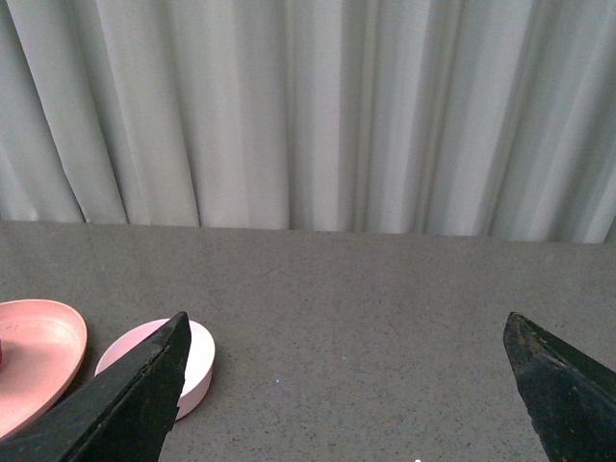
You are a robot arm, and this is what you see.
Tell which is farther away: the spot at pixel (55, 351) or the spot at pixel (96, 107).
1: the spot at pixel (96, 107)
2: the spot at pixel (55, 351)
1: the spot at pixel (96, 107)
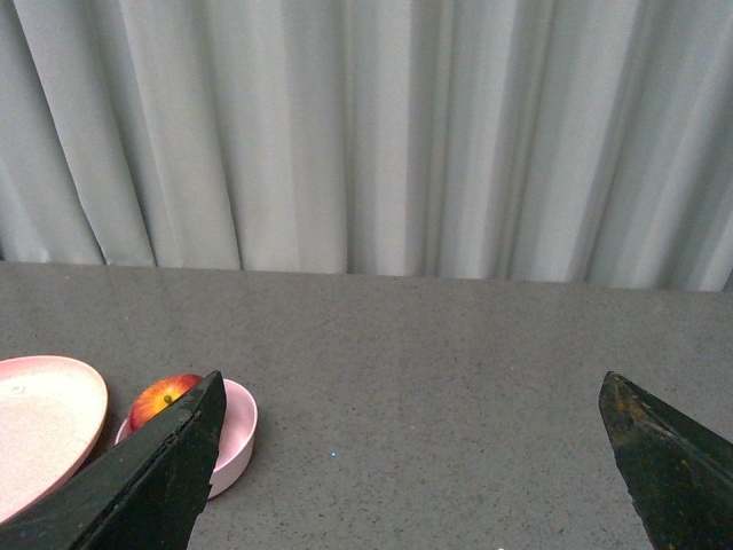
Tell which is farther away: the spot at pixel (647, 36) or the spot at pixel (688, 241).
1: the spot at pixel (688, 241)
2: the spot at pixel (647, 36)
1: the spot at pixel (688, 241)
